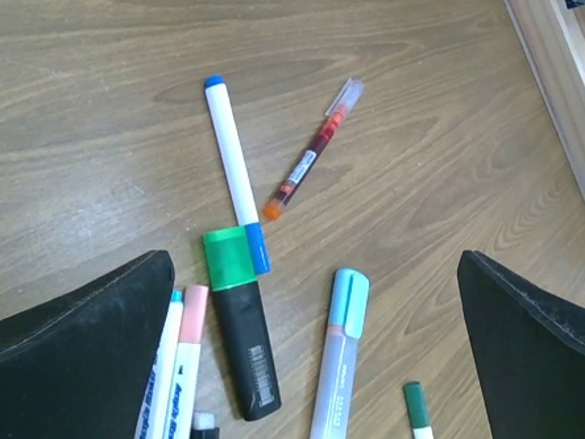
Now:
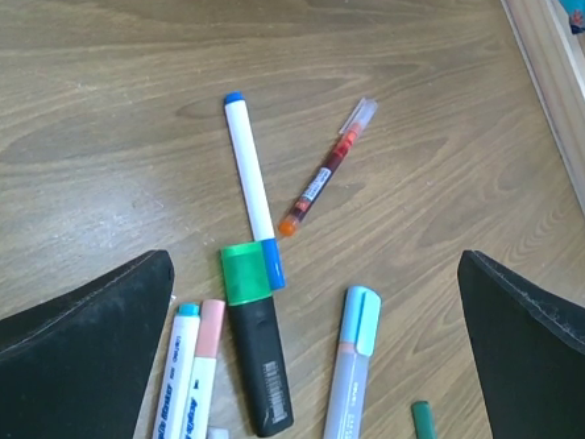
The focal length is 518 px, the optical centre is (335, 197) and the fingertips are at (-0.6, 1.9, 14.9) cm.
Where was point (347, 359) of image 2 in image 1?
[335, 342]
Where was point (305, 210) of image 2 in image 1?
[290, 193]
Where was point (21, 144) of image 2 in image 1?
out of view
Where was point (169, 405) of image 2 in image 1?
[153, 391]
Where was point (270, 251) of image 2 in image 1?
[254, 235]
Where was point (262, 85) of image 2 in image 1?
[244, 67]
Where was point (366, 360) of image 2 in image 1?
[355, 343]
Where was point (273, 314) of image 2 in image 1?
[258, 298]
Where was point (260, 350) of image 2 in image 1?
[245, 334]
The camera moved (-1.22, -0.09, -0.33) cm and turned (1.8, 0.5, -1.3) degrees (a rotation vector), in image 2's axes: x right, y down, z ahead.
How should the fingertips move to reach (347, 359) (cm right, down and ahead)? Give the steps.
In image 1: (335, 342)
Lens distortion: small
Corrected for the turn = (335, 342) rotated by (-1.8, -0.5, 1.3) degrees = (327, 360)
Shift in x = 327 - 347 = -20 px
Pixels from centre = 327 - 335 = -8 px
Depth = (focal length × move right - pixels from centre × move ahead) / shift = (518 × (-1.22) - (-8) × (-0.33)) / (-20) = (-631.96 - 2.64) / (-20) = -634.6 / (-20) = 31.7 cm
Right of the camera = (x - centre x) × depth / focal length = (347 - 335) × 31.7 / 518 = 0.7 cm
Down from the camera = (y - centre y) × depth / focal length = (359 - 197) × 31.7 / 518 = 9.9 cm
Offset = (right, down, depth) - fingertips = (0.7, 9.9, 31.7) - (-0.6, 1.9, 14.9) = (1.3, 8.0, 16.8) cm
Would the fingertips close on that exact spot? no
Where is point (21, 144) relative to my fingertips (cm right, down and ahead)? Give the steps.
In image 1: out of view, so can't triangulate
Depth ≈ 23.8 cm
Right of the camera ≈ -14.6 cm
Down from the camera ≈ -2.5 cm
Offset = (right, down, depth) - fingertips = (-14.6, -2.5, 23.8) - (-0.6, 1.9, 14.9) = (-14.0, -4.4, 8.9) cm
Would the fingertips close on that exact spot? no
